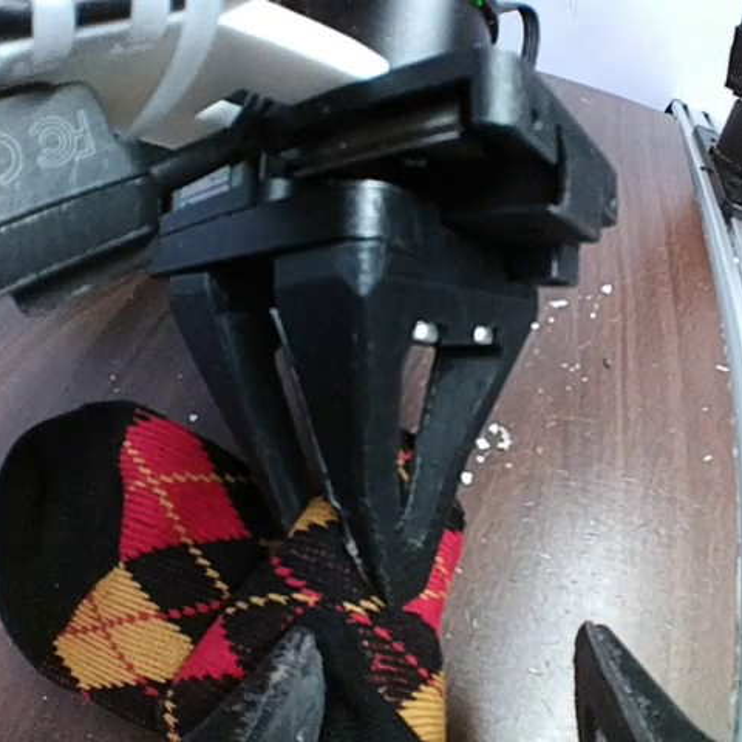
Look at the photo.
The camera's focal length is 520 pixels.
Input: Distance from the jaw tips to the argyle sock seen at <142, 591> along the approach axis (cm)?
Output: 0.8 cm
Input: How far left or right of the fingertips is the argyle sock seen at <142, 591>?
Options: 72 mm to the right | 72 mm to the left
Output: 72 mm to the left
